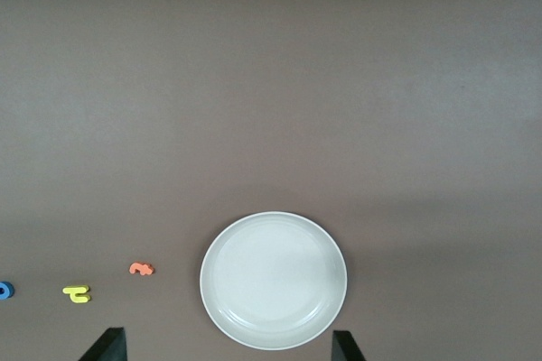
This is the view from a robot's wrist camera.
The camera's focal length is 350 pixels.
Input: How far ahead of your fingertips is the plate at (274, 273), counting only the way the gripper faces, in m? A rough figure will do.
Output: 0.32 meters
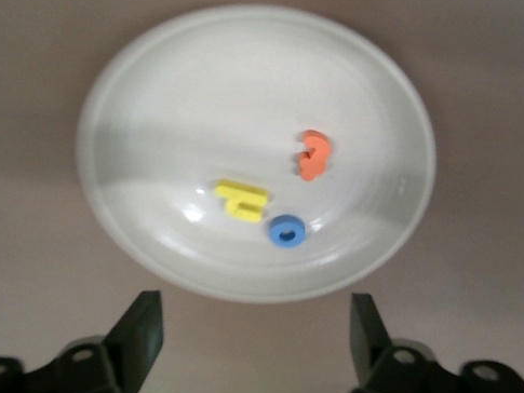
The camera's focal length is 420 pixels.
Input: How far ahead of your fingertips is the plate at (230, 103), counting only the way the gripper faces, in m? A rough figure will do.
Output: 0.09 meters
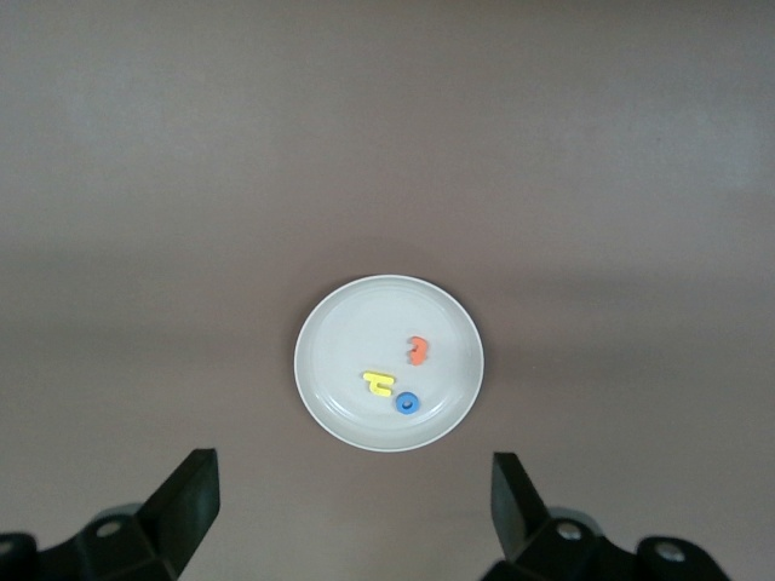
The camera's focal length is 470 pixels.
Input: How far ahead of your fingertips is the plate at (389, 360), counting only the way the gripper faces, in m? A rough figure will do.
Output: 0.34 meters
